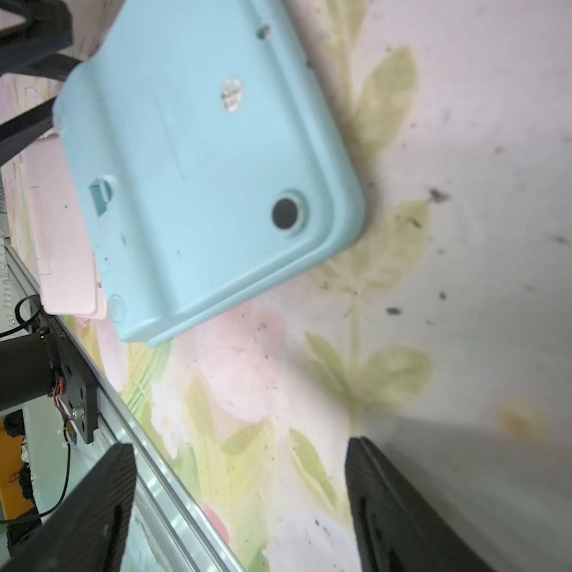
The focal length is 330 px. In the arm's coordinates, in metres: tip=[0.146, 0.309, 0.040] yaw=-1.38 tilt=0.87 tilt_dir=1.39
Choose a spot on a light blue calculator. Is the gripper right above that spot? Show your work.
Light blue calculator: at (209, 174)
Going straight down, the gripper lands at: (306, 413)
Gap right in the picture ≈ -0.024 m
Gap up in the picture ≈ 0.076 m
Picture right, in the arm's axes = (cos(yaw), sin(yaw)) = (cos(-1.38), sin(-1.38)) = (0.190, -0.982)
Picture up, in the arm's axes = (-sin(yaw), cos(yaw)) = (0.982, 0.190)
Move = gap right × picture right + gap up × picture up = -0.024 × (0.190, -0.982) + 0.076 × (0.982, 0.190) = (0.070, 0.038) m
New position = tip + move = (0.146, 0.309) + (0.070, 0.038) = (0.216, 0.347) m
Distance to move = √(0.070² + 0.038²) = 0.080 m
Lined up (within 0.02 m)? 0.080 ≥ 0.02, so no
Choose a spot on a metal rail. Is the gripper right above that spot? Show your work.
Metal rail: at (167, 491)
Going straight down, the gripper lands at: (306, 413)
Gap right in the picture ≈ -0.107 m
Gap up in the picture ≈ -0.106 m
Picture right, in the arm's axes = (cos(yaw), sin(yaw)) = (cos(-1.38), sin(-1.38)) = (0.190, -0.982)
Picture up, in the arm's axes = (-sin(yaw), cos(yaw)) = (0.982, 0.190)
Move = gap right × picture right + gap up × picture up = -0.107 × (0.190, -0.982) + (-0.106) × (0.982, 0.190) = (-0.124, 0.085) m
New position = tip + move = (0.146, 0.309) + (-0.124, 0.085) = (0.022, 0.394) m
Distance to move = √((-0.124)² + 0.085²) = 0.150 m
Lined up (within 0.02 m)? 0.150 ≥ 0.02, so no
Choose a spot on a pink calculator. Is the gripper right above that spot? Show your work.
Pink calculator: at (64, 236)
Going straight down, the gripper lands at: (306, 413)
Gap right in the picture ≈ -0.180 m
Gap up in the picture ≈ 0.046 m
Picture right, in the arm's axes = (cos(yaw), sin(yaw)) = (cos(-1.38), sin(-1.38)) = (0.190, -0.982)
Picture up, in the arm's axes = (-sin(yaw), cos(yaw)) = (0.982, 0.190)
Move = gap right × picture right + gap up × picture up = -0.180 × (0.190, -0.982) + 0.046 × (0.982, 0.190) = (0.011, 0.185) m
New position = tip + move = (0.146, 0.309) + (0.011, 0.185) = (0.157, 0.494) m
Distance to move = √(0.011² + 0.185²) = 0.185 m
Lined up (within 0.02 m)? 0.185 ≥ 0.02, so no
